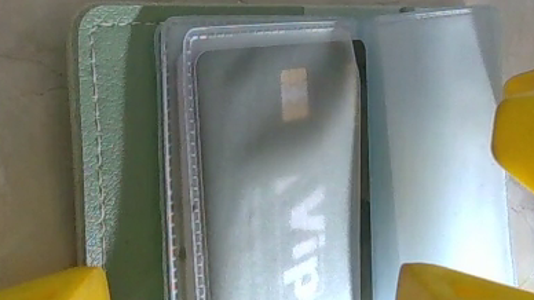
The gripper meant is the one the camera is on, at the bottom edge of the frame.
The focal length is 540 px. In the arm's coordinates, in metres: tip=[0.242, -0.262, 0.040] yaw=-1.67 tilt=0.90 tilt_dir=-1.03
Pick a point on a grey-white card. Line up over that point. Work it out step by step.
Grey-white card: at (275, 171)
Spot straight below the gripper: (206, 279)
Gap right in the image ~ 0.017 m
Gap up in the image ~ 0.019 m
Image right, in the arm's axes = (cos(yaw), sin(yaw)) = (cos(-1.67), sin(-1.67)) = (-0.099, -0.995)
Image up, in the arm's axes = (-sin(yaw), cos(yaw)) = (0.995, -0.099)
Move = gap right * image right + gap up * image up = 0.017 * (-0.099, -0.995) + 0.019 * (0.995, -0.099) = (0.017, -0.019) m
Target = tip + move = (0.242, -0.262) + (0.017, -0.019) = (0.259, -0.281) m
Length of the move = sqrt(0.017**2 + (-0.019)**2) = 0.025 m
Lined up before moving (within 0.02 m)? 0.025 >= 0.02, so no
